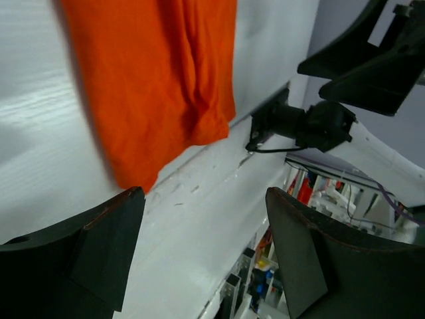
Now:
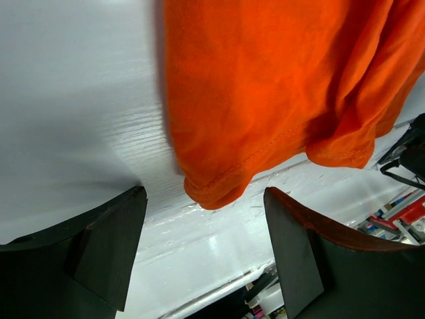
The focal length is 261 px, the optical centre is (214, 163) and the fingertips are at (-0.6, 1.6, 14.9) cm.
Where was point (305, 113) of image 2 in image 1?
[176, 110]
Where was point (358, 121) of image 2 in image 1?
[206, 104]
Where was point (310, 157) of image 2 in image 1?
[194, 141]
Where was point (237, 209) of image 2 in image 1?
[165, 209]
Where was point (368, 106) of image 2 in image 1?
[207, 94]
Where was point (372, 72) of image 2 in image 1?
[199, 73]
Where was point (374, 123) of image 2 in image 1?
[218, 105]
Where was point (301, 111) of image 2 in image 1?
[173, 109]
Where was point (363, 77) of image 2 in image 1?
[196, 78]
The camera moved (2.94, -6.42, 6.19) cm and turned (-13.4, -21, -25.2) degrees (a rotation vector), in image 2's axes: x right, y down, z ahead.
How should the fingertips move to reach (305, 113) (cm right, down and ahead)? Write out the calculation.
Match in image 1: (176, 110)
Lens distortion: small
Corrected for the turn = (176, 110) rotated by (13.4, 21, 25.2) degrees = (315, 50)
Parallax in y = 50 - 113 = -63 px
Pixels from centre = 50 - 163 = -113 px
Depth = (focal length × move down - pixels from centre × move ahead) / parallax = (261 × (-6.42) - (-113) × 6.19) / (-63) = (-1675.62 - (-699.47)) / (-63) = -976.15 / (-63) = 15.5 cm
Right of the camera = (x - centre x) × depth / focal length = (305 - 214) × 15.5 / 261 = 5.4 cm
Down from the camera = (y - centre y) × depth / focal length = (113 - 163) × 15.5 / 261 = -3.0 cm
Offset = (right, down, depth) - fingertips = (5.4, -3.0, 15.5) - (-0.6, 1.6, 14.9) = (6.0, -4.6, 0.6) cm
Is that point where the fingertips would close? no
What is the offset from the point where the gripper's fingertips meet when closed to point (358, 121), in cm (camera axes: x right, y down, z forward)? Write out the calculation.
Match in image 1: (206, 104)
Lens distortion: small
Corrected for the turn = (206, 104) rotated by (13.4, 21, 25.2) degrees = (353, 54)
Parallax in y = 54 - 121 = -67 px
Pixels from centre = 54 - 163 = -109 px
Depth = (focal length × move down - pixels from centre × move ahead) / parallax = (261 × (-6.42) - (-109) × 6.19) / (-67) = (-1675.62 - (-674.71)) / (-67) = -1000.91 / (-67) = 14.9 cm
Right of the camera = (x - centre x) × depth / focal length = (358 - 214) × 14.9 / 261 = 8.2 cm
Down from the camera = (y - centre y) × depth / focal length = (121 - 163) × 14.9 / 261 = -2.4 cm
Offset = (right, down, depth) - fingertips = (8.2, -2.4, 14.9) - (-0.6, 1.6, 14.9) = (8.8, -4.0, 0.0) cm
Is that point where the fingertips would close? no
